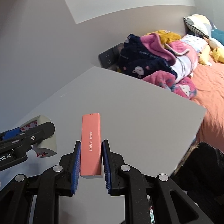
1. I'm trying to tell which is farther from the camera, the table at [133, 103] or the dark wall panel at [108, 56].
the dark wall panel
2. I'm trying to tell which is farther from the camera, the corner guard at [47, 139] or the slim pink box at [91, 139].
the corner guard
3. I'm trying to tell which is farther from the camera, point [33, 169] or point [166, 166].
point [33, 169]
